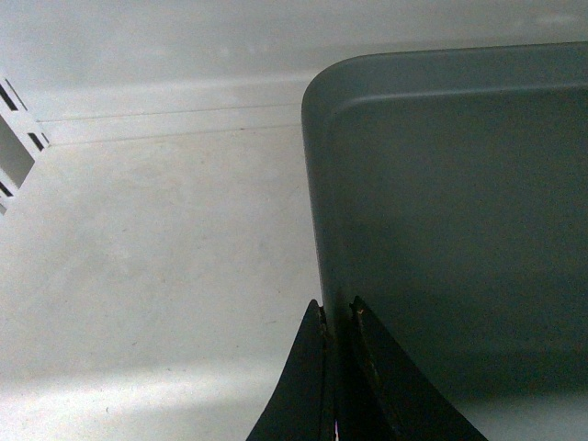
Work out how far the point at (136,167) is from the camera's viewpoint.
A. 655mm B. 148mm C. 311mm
C
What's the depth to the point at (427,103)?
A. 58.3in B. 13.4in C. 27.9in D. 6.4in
D
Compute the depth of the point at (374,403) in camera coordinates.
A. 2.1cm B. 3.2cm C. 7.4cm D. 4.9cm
C
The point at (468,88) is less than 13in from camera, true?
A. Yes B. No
A
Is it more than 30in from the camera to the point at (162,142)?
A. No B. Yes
A
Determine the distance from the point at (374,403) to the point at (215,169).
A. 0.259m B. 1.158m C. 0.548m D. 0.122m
A
